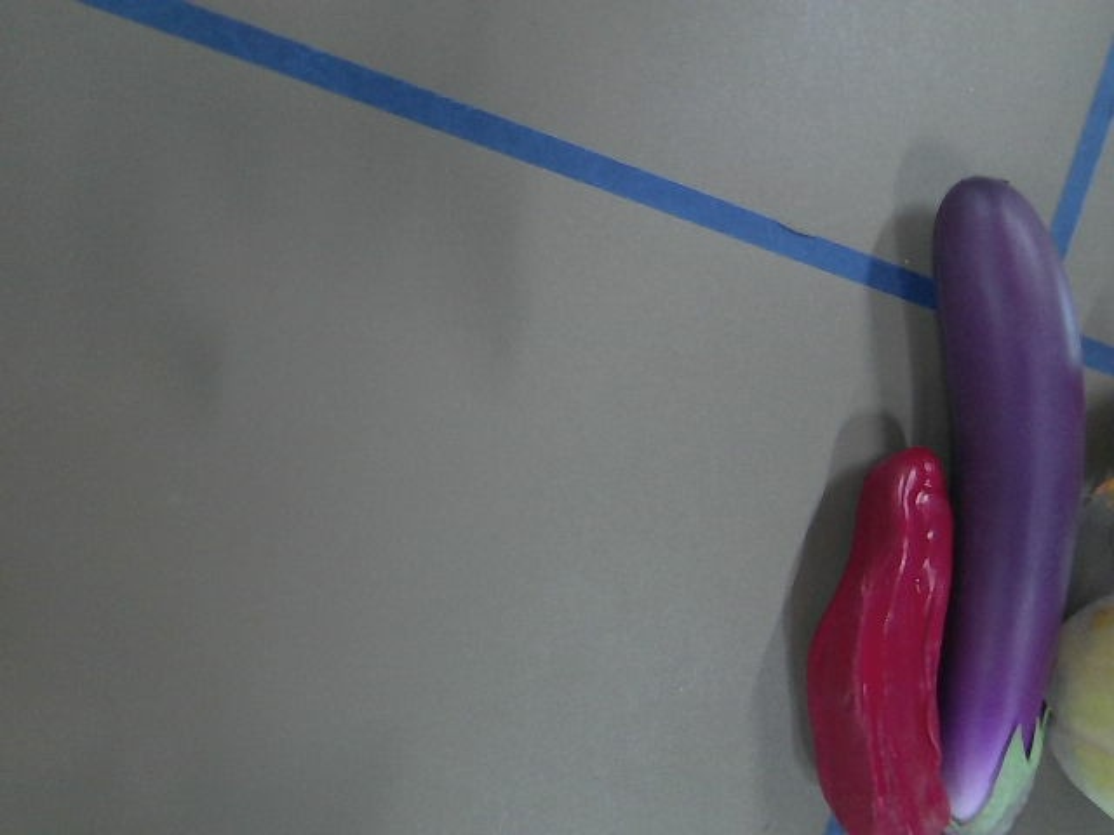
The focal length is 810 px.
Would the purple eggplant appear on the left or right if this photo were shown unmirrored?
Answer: Right
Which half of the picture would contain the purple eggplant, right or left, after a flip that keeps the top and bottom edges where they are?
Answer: Left
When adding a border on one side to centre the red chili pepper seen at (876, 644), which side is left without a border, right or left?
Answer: Left
